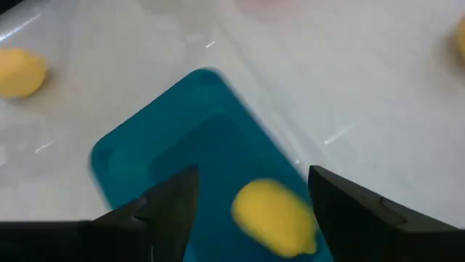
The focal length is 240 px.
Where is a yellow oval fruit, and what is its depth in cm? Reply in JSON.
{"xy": [273, 217], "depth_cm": 17.2}
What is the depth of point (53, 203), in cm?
25.6
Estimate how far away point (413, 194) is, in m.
0.202
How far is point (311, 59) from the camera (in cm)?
25.2
